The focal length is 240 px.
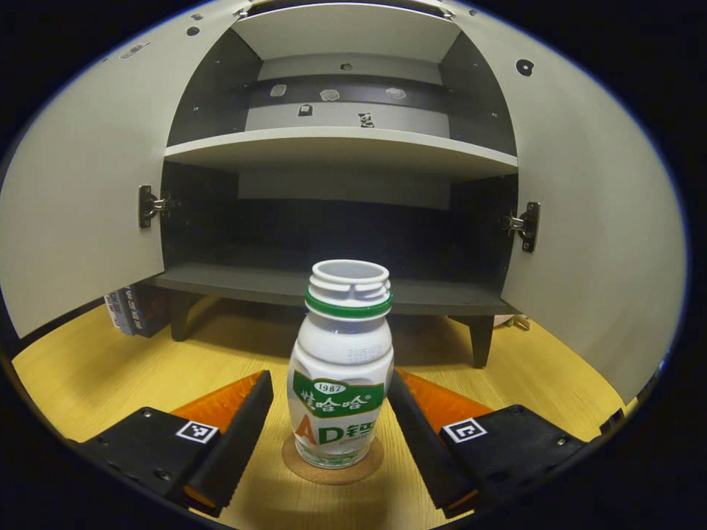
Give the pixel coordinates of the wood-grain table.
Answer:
[104, 368]

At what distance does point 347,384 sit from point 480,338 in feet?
0.839

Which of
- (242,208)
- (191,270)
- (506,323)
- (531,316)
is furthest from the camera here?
(242,208)

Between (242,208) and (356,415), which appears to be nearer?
(356,415)

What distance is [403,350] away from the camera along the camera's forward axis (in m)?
0.318

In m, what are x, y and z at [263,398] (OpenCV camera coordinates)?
(-0.053, 0.093, 0.114)

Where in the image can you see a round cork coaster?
[333,468]

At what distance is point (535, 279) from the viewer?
0.631 ft

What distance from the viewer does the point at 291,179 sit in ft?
1.491

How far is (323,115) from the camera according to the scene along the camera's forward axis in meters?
0.446

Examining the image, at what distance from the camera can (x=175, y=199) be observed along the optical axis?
253 millimetres

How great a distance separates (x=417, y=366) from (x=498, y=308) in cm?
13.9

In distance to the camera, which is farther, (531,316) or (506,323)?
(506,323)

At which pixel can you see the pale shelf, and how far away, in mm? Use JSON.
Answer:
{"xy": [340, 143], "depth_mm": 229}

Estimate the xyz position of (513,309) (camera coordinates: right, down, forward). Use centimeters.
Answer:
(19.2, 5.8, 22.8)

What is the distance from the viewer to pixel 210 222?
36.3cm

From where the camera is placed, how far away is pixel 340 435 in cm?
10.0

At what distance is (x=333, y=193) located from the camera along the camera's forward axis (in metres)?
0.467

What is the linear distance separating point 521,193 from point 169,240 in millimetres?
455

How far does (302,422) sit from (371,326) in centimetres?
7.9

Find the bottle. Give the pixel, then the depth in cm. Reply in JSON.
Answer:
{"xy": [340, 368], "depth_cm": 9.1}
